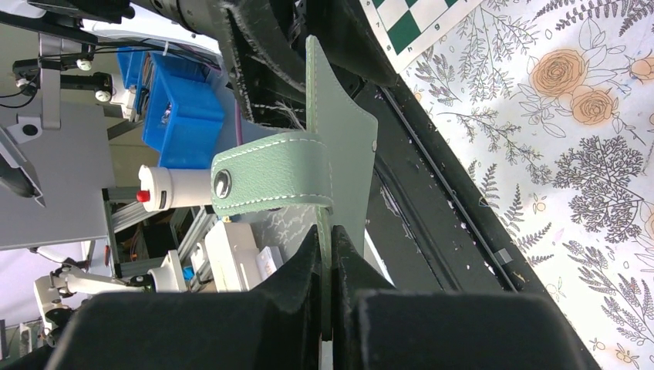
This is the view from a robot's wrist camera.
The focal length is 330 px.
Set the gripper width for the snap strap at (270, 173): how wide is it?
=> around 2 centimetres
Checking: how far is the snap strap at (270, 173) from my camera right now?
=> around 10 centimetres
